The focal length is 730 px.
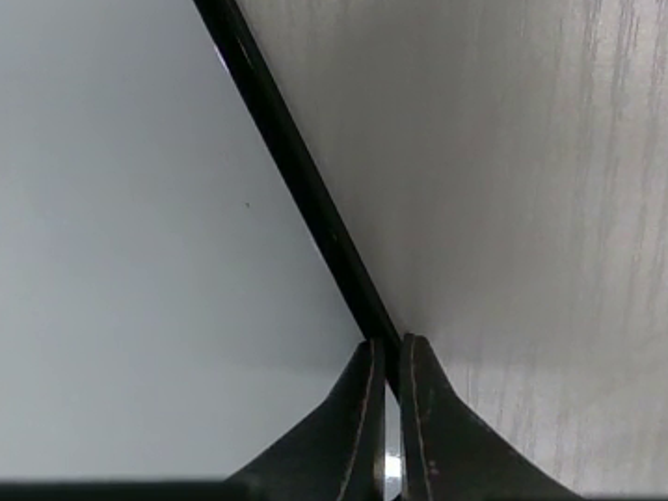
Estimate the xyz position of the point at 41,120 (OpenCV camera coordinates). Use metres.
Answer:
(-0.052, -0.023, 0.136)

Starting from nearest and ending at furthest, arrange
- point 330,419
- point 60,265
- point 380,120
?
point 330,419, point 380,120, point 60,265

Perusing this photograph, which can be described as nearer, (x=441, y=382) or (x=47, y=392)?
(x=441, y=382)

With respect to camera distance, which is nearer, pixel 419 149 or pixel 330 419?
pixel 330 419

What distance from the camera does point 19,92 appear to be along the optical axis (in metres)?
0.14

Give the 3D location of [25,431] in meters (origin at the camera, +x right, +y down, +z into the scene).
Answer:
(-0.070, 0.041, 0.170)

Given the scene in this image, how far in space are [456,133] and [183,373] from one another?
0.251 feet

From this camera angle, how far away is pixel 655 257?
12.9cm

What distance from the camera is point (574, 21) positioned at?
0.376 feet

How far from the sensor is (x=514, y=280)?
135 millimetres

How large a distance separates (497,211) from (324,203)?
0.03 m

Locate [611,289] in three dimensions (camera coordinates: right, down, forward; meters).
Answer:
(0.052, 0.007, 0.133)

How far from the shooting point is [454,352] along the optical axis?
0.14m

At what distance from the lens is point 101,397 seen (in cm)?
16.2

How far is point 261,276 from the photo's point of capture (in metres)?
0.14

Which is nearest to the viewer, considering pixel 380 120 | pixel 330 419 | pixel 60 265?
pixel 330 419

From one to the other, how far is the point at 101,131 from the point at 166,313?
0.04 m

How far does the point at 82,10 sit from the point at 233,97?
2.8 cm

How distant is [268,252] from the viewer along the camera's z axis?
140 millimetres

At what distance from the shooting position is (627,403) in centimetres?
14.2

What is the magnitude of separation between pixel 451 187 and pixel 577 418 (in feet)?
0.19

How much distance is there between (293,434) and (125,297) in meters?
0.07

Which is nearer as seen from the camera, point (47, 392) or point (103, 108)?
point (103, 108)
